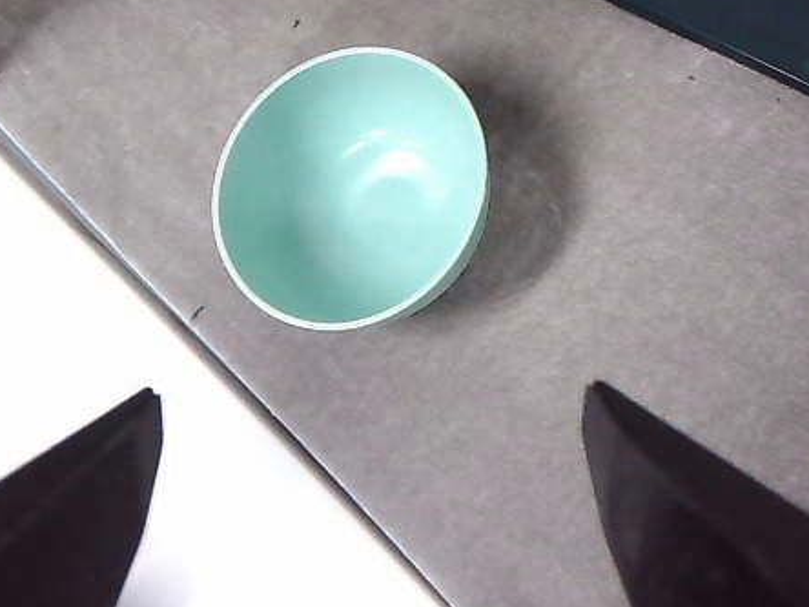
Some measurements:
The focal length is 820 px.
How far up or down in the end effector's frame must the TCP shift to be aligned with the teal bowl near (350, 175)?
It's 5.0 centimetres down.
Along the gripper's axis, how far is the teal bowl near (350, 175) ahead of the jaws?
Still 26.0 centimetres.
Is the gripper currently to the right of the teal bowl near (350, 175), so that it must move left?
yes
